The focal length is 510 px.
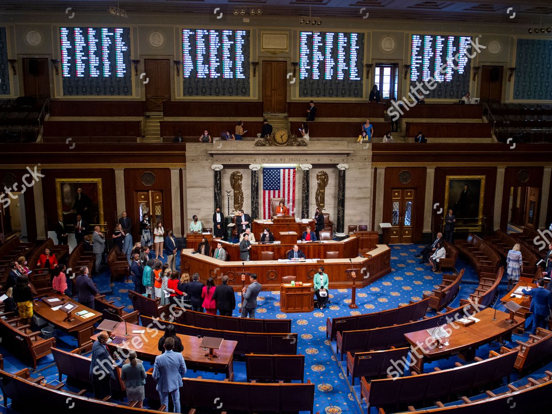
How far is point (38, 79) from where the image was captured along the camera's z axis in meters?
21.6

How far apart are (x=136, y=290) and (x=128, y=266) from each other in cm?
208

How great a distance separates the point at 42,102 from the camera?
69.5 ft

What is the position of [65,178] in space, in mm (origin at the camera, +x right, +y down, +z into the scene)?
(-7363, -1013, 18220)

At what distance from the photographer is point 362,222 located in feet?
62.6

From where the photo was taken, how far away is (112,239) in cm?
1858

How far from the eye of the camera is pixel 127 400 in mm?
8518

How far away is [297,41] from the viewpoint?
21891mm

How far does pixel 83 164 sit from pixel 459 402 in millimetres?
14537

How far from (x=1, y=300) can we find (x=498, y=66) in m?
21.5

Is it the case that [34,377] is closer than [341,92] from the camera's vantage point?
Yes

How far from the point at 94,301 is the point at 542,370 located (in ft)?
30.3

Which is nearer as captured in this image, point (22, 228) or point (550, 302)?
point (550, 302)

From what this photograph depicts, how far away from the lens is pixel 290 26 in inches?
855

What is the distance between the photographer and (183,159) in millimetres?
18384

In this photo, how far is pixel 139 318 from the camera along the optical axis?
11.0 m

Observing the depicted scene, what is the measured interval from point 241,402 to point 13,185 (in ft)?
45.5

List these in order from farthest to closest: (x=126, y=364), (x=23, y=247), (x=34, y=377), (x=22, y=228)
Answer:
(x=22, y=228) → (x=23, y=247) → (x=34, y=377) → (x=126, y=364)

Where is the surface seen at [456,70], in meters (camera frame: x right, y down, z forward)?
(8.08, -6.13, 22.89)

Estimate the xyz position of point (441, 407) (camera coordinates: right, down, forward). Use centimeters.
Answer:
(234, 283, 719)

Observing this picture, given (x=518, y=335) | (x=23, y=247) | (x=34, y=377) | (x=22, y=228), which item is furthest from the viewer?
(x=22, y=228)

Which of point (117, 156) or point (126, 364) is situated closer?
point (126, 364)

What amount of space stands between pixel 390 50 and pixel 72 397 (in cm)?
1948
